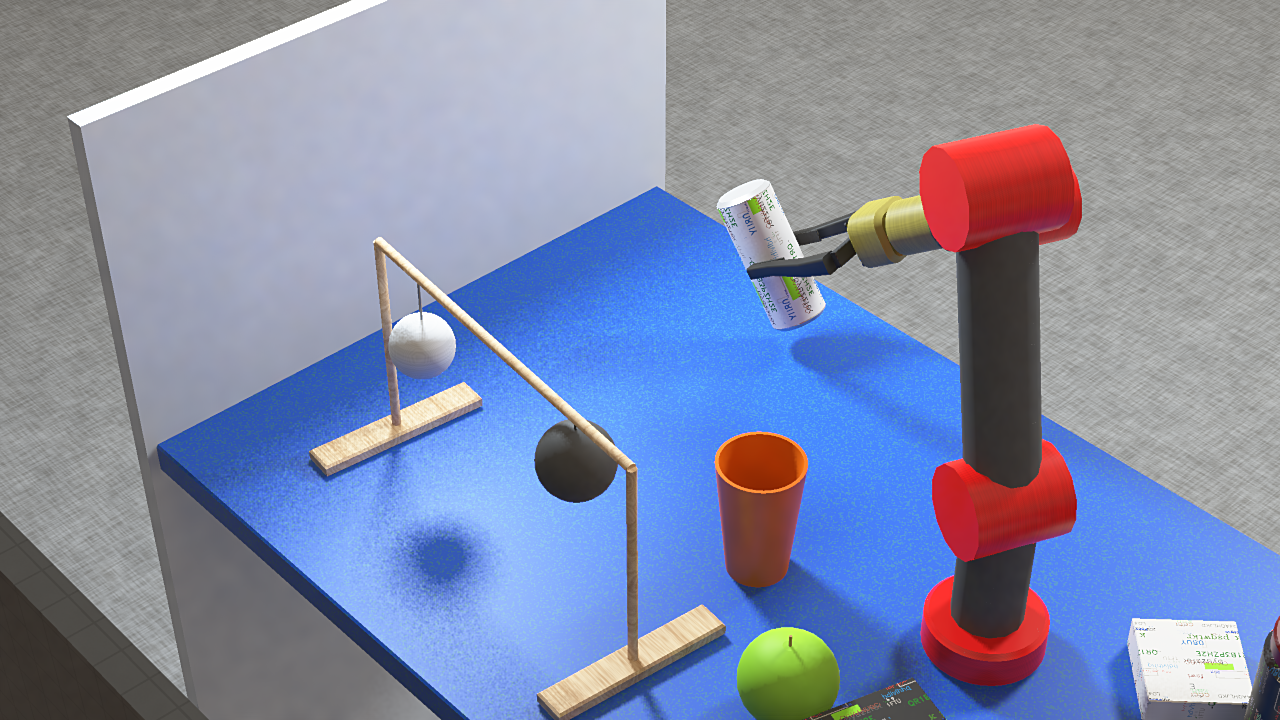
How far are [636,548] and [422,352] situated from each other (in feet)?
0.90

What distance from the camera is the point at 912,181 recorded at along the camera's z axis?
3.46m

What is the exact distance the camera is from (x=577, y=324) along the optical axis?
1.93m

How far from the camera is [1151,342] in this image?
3.11 meters

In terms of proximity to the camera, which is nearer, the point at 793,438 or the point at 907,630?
the point at 907,630

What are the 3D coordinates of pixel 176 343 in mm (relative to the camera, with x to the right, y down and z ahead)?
(-399, -14, 1753)

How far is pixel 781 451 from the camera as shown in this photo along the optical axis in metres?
1.63

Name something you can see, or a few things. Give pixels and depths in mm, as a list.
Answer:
- ball (573, 463): 1494 mm
- box (1189, 669): 1540 mm

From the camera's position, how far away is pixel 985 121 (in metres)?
3.61

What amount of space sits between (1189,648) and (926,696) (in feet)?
0.71

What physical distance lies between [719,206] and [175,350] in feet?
1.63

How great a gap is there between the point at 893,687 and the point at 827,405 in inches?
14.85

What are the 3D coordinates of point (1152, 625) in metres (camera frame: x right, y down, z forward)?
(0.397, 0.206, 1.576)

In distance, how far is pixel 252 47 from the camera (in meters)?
1.68

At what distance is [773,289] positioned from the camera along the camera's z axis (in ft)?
6.05

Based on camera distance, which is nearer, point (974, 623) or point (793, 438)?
point (974, 623)

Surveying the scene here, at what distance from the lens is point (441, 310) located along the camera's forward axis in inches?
76.60

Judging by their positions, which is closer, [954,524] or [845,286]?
[954,524]
